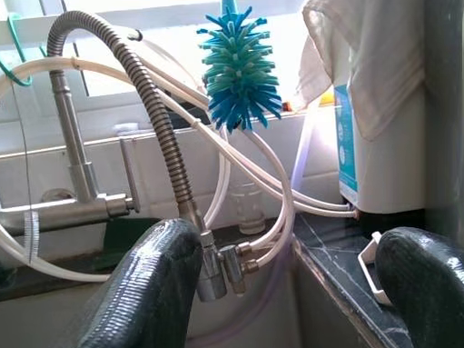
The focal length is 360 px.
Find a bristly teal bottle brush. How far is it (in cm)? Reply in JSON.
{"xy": [241, 83], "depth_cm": 26.6}
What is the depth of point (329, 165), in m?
0.437
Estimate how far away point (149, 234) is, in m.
0.086
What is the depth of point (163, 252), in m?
0.076
